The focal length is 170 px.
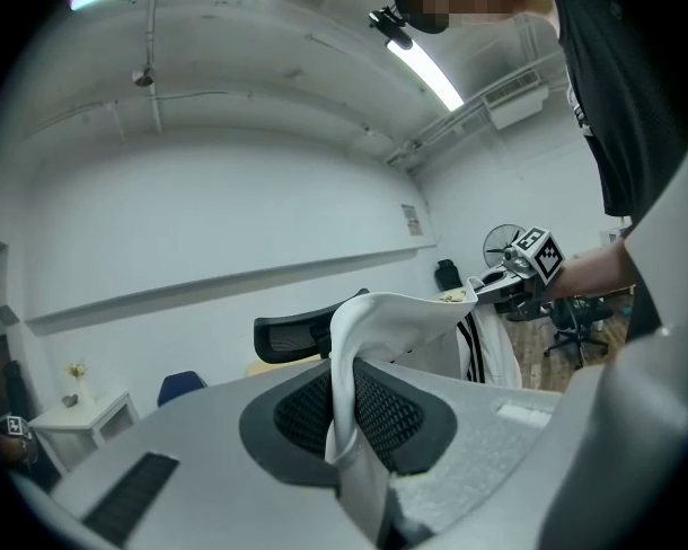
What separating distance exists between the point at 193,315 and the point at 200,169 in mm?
1248

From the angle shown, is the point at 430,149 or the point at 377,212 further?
the point at 430,149

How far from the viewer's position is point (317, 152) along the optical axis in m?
1.839

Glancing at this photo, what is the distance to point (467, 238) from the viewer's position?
2.584 m

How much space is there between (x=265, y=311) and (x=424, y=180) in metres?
3.547

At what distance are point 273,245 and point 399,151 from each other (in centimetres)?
250.1

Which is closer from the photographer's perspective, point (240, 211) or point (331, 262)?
point (240, 211)

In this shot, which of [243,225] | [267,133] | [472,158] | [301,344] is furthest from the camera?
[472,158]

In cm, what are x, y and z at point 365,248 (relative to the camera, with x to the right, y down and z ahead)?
(26.0, -31.4, 199.2)

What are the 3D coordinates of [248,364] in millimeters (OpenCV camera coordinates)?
(-804, 761, 1243)

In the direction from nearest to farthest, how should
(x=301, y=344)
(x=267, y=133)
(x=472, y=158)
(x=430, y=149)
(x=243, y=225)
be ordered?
1. (x=301, y=344)
2. (x=243, y=225)
3. (x=267, y=133)
4. (x=472, y=158)
5. (x=430, y=149)

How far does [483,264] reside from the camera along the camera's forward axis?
244.0 cm

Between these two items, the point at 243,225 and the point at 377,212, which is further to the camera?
the point at 377,212

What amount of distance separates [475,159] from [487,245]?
1.503 m

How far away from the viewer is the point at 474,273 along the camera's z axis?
2.589m

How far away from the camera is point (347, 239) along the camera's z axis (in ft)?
6.101

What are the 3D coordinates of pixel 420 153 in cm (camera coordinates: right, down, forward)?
(137.8, -219.7, 255.0)

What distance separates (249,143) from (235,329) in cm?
182.7

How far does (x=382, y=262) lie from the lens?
223.7cm

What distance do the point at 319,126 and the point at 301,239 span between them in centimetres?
149.6

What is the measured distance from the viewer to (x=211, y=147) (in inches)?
45.43

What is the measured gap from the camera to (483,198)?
7.297 ft

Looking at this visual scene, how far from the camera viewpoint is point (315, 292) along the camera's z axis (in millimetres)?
1667
